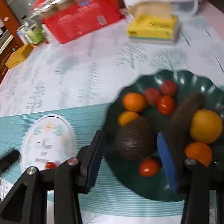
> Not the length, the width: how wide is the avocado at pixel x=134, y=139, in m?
Somewhere near 0.067 meters.
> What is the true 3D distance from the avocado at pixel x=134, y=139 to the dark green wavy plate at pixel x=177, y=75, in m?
It comes to 0.159 meters.
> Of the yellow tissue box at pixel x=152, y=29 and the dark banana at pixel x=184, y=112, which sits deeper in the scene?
It would be the yellow tissue box.
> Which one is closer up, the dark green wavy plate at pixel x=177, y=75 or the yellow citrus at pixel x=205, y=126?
That's the yellow citrus.
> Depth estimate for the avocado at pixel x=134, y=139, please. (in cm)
Somewhere near 19.9 centimeters.
